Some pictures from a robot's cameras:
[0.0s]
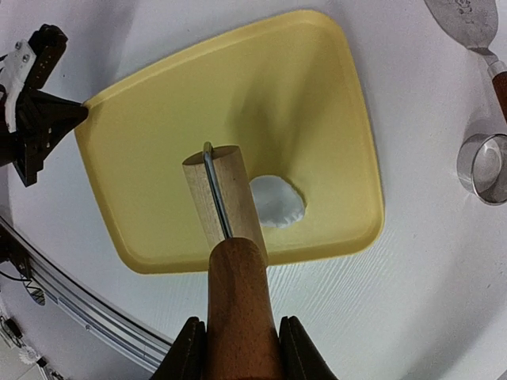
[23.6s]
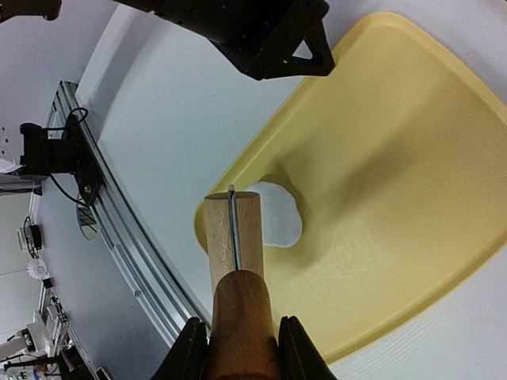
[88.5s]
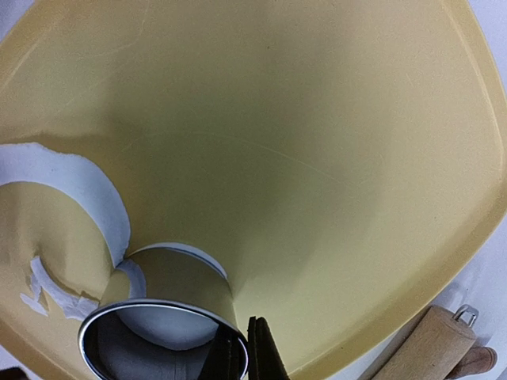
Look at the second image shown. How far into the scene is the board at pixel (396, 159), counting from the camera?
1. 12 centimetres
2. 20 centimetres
2
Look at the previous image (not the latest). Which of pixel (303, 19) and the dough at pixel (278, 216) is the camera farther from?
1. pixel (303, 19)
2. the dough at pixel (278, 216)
2
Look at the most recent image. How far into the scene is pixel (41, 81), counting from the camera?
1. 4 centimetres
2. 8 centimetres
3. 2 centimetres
2
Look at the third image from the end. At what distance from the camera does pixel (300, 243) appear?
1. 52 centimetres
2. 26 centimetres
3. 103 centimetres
2
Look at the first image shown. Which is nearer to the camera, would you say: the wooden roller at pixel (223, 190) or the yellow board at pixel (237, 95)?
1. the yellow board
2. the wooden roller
2
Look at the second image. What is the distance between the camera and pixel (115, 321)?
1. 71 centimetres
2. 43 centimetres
2
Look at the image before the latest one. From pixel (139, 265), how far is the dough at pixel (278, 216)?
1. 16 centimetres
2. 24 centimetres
2
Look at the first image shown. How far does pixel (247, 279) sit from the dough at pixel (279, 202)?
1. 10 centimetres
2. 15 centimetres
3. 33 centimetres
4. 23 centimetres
2
